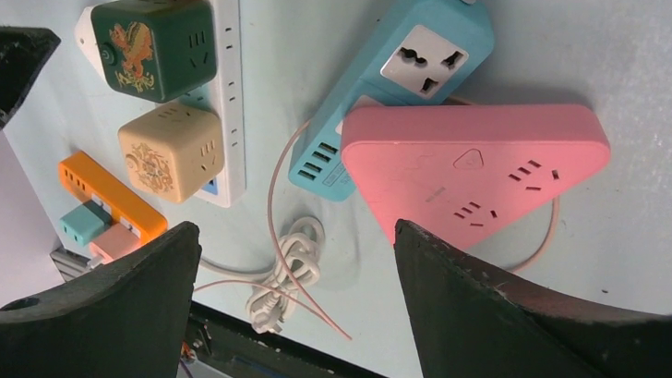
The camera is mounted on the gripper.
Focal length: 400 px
Suppose the robot spins its wrist half a turn around the camera's viewing axis. Would the pink power strip then appear left or right of the plug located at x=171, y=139?
left
If the gripper moved a little to the right in this view, would it get closer to the plug?
no
If the pink power strip were pushed sideways toward the image's middle, would it go right or left?
left
